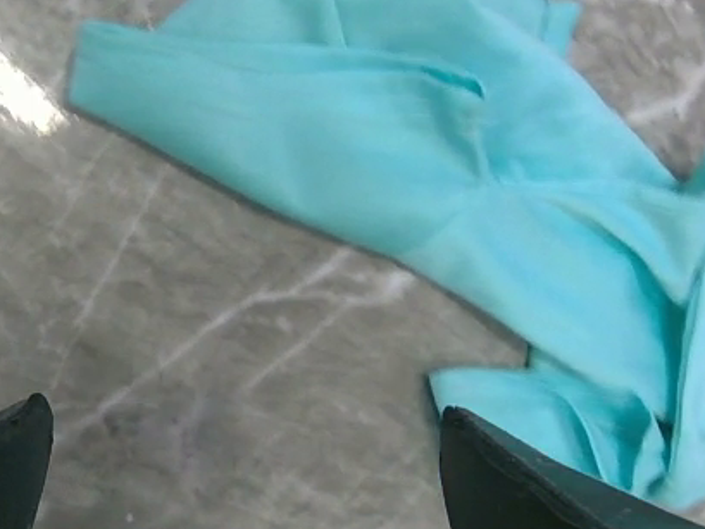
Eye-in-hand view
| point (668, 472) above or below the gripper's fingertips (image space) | below |
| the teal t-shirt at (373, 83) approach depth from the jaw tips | 15.3 centimetres |
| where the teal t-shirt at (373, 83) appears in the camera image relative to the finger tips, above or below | above |
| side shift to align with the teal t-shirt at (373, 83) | 4.3 centimetres right |
